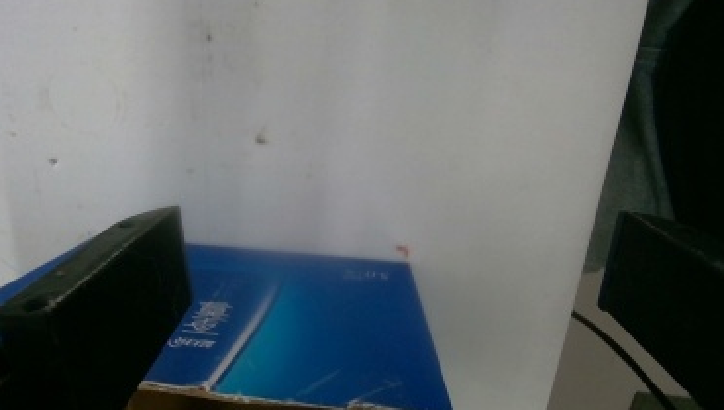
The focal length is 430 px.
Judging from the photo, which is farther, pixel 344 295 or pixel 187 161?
pixel 187 161

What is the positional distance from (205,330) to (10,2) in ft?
0.835

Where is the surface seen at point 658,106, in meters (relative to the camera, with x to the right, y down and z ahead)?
(0.277, -0.092, 0.404)

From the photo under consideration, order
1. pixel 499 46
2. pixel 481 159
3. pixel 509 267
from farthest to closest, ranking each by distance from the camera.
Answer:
1. pixel 509 267
2. pixel 481 159
3. pixel 499 46

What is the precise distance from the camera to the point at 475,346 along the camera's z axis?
0.357 m

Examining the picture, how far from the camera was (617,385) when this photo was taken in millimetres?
1154

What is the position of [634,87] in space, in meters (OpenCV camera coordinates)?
(0.259, -0.112, 0.409)

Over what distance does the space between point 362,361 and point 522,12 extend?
24.4 centimetres

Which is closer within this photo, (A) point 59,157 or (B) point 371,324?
(B) point 371,324

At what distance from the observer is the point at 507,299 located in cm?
34.5

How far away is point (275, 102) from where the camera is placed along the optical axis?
0.297 m

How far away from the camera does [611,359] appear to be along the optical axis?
44.42 inches

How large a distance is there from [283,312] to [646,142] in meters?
0.377

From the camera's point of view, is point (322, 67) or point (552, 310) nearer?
point (322, 67)

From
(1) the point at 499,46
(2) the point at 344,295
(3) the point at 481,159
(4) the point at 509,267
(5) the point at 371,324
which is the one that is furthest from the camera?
(4) the point at 509,267

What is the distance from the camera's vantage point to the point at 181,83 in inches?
11.46

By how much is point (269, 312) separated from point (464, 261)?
163mm

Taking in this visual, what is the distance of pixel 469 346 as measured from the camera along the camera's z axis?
14.03 inches

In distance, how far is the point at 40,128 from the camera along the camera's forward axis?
0.971 ft

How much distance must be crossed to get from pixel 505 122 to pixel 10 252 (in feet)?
1.267

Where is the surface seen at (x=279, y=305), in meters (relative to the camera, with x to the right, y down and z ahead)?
(-0.049, 0.060, 0.252)

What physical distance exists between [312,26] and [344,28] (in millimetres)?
21

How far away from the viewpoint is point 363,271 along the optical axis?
30.8 centimetres
